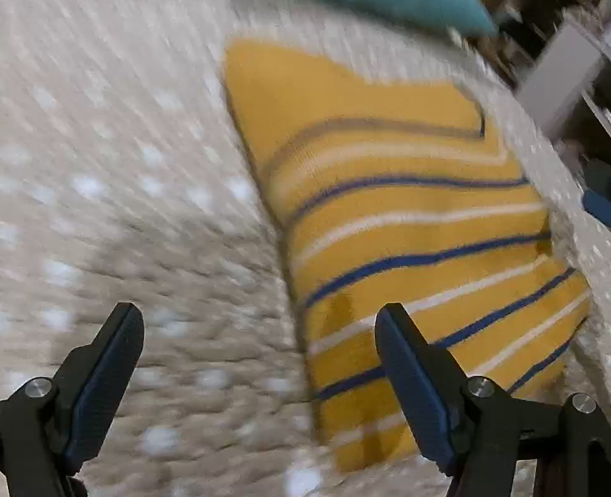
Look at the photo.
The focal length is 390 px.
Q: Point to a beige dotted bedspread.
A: (14, 194)
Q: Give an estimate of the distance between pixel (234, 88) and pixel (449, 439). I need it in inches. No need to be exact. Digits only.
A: 10
